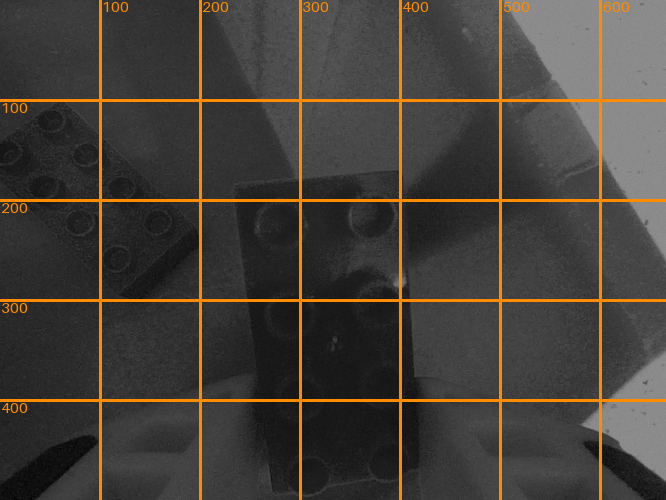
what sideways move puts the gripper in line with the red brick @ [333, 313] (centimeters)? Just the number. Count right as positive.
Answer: -0.1
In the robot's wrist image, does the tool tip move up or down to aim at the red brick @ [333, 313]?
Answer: up
